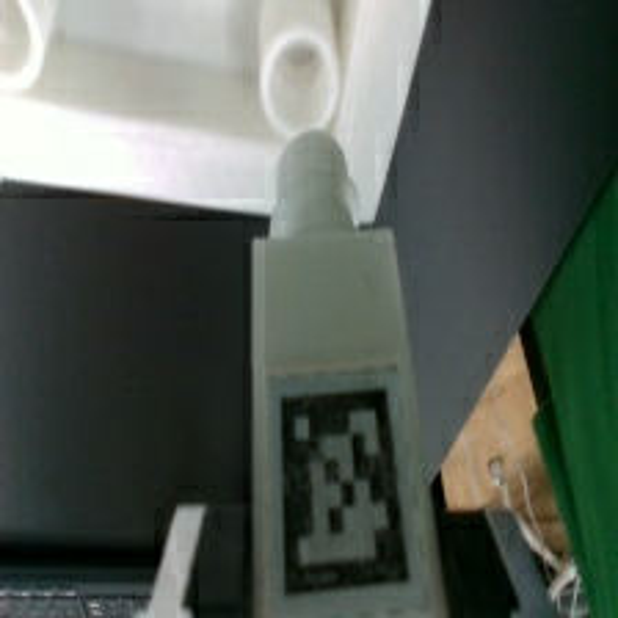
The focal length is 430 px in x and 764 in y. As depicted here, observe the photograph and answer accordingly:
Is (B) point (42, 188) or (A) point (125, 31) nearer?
(A) point (125, 31)

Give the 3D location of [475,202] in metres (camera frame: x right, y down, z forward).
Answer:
(0.095, -0.033, 0.256)

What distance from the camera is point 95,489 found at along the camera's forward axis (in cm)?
37.8

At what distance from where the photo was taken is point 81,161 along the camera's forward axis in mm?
182

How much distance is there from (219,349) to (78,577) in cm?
23.7

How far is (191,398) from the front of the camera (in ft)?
1.07

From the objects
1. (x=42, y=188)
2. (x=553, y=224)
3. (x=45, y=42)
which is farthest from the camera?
(x=553, y=224)

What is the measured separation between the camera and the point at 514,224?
0.27m

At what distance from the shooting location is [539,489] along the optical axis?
2.06 metres

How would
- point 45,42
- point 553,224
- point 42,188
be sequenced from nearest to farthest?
1. point 45,42
2. point 42,188
3. point 553,224

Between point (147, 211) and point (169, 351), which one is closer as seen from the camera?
point (147, 211)

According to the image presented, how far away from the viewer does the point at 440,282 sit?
0.29 m

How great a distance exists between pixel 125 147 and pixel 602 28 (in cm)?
22.2

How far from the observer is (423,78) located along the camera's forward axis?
21.4 cm

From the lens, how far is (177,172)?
18.8 centimetres

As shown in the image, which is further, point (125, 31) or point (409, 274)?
point (409, 274)

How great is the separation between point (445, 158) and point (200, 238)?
0.14 metres

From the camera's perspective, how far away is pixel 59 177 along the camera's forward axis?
7.27 inches

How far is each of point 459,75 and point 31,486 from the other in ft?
1.23

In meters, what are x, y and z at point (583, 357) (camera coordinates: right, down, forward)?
(0.242, 0.027, 0.392)

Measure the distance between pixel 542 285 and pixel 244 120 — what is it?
21.9 cm

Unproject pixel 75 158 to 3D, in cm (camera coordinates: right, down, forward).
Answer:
(-9.8, -3.4, 18.1)

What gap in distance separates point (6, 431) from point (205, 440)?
0.14 metres
